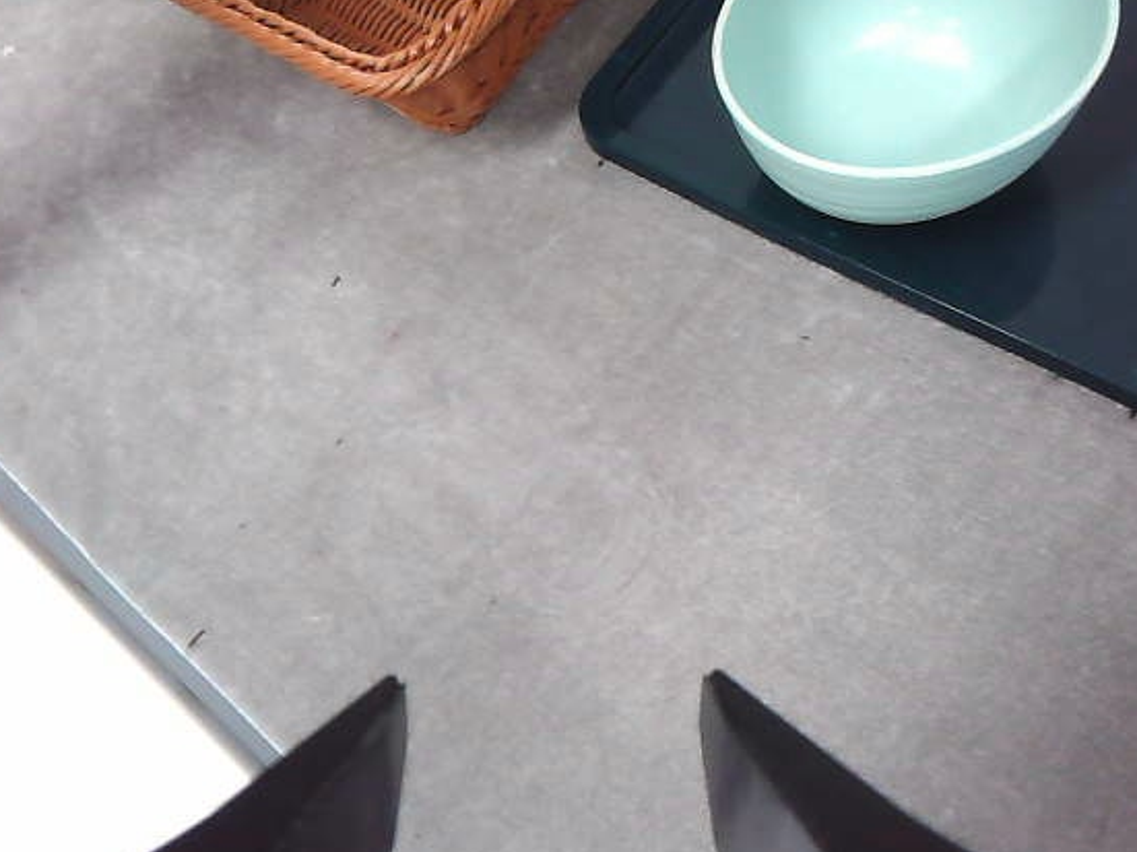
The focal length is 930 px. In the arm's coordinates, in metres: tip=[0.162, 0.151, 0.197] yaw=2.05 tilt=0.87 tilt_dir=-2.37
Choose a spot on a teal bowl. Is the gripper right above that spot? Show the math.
Teal bowl: pixel (888, 104)
Where the gripper would land: (737, 836)
Error right in the image: about 0.078 m
Error up in the image: about 0.254 m
Image right, in the arm's axes = (cos(yaw), sin(yaw)) = (cos(2.05), sin(2.05)) = (-0.461, 0.887)
Image up, in the arm's axes = (-sin(yaw), cos(yaw)) = (-0.887, -0.461)
Move = error right * image right + error up * image up = 0.078 * (-0.461, 0.887) + 0.254 * (-0.887, -0.461) = (-0.261, -0.048) m
New position = tip + move = (0.162, 0.151) + (-0.261, -0.048) = (-0.099, 0.103) m
Distance to move = sqrt((-0.261)^2 + (-0.048)^2) = 0.265 m
Lined up (within 0.02 m)? 0.265 >= 0.02, so no
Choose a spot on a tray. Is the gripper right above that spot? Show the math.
Tray: pixel (1065, 269)
Where the gripper would land: (737, 836)
Error right in the image: about 0.122 m
Error up in the image: about 0.173 m
Image right, in the arm's axes = (cos(yaw), sin(yaw)) = (cos(2.05), sin(2.05)) = (-0.461, 0.887)
Image up, in the arm's axes = (-sin(yaw), cos(yaw)) = (-0.887, -0.461)
Move = error right * image right + error up * image up = 0.122 * (-0.461, 0.887) + 0.173 * (-0.887, -0.461) = (-0.210, 0.028) m
New position = tip + move = (0.162, 0.151) + (-0.210, 0.028) = (-0.048, 0.179) m
Distance to move = sqrt((-0.210)^2 + 0.028^2) = 0.212 m
Lined up (within 0.02 m)? 0.212 >= 0.02, so no
